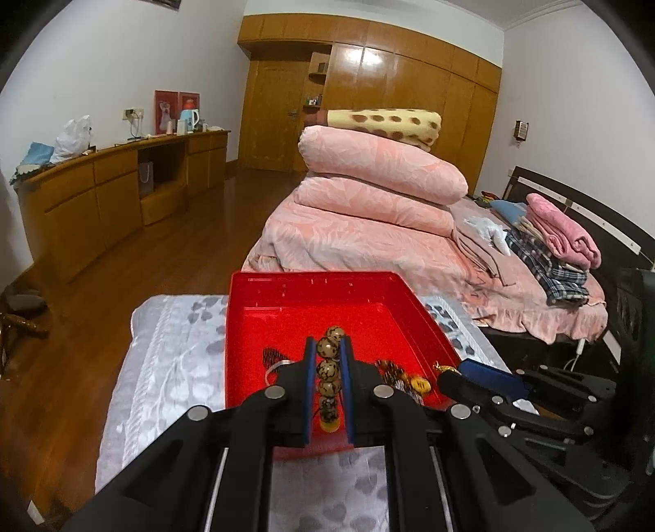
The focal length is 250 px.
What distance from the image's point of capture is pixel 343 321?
14.59 inches

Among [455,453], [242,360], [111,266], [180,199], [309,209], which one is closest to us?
[455,453]

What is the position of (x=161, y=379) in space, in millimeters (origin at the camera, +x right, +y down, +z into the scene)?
(-191, 116, 224)

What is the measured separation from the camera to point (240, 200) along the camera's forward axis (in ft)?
7.002

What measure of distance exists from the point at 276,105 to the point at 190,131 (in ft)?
6.168

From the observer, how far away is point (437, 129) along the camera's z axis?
0.772 m

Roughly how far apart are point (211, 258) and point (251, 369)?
119.1 centimetres

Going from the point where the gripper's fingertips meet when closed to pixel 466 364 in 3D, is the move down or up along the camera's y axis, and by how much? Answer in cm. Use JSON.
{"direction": "down", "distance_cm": 2.7}

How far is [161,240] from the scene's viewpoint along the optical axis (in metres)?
1.349

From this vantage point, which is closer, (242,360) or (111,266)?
(242,360)

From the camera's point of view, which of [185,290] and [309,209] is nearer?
[309,209]

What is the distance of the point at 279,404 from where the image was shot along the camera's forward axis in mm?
71

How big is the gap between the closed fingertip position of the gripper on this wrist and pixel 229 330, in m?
0.152

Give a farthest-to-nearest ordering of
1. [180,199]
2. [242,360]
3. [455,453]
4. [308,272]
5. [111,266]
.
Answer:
[180,199] → [111,266] → [308,272] → [242,360] → [455,453]

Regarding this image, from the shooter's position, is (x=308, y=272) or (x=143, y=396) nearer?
(x=143, y=396)

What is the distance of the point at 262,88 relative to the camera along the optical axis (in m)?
2.814

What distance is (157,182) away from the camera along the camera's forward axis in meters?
1.613

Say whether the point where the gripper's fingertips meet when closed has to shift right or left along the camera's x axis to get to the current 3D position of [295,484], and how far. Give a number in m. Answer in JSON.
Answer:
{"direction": "left", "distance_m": 0.029}

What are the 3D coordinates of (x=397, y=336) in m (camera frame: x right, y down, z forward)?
(0.105, 0.086, 0.362)

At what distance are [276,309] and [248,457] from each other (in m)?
0.324

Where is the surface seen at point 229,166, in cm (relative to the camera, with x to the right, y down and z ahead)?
(-141.5, -160.4, 315.8)

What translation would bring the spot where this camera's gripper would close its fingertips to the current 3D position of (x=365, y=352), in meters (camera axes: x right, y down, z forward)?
(0.051, 0.065, 0.197)

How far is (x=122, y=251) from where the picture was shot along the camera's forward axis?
1.153 metres

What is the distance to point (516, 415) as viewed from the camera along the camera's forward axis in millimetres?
86

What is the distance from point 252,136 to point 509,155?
3.521 meters

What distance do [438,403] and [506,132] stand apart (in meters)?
3.388

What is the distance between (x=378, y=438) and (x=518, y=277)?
1.046 meters
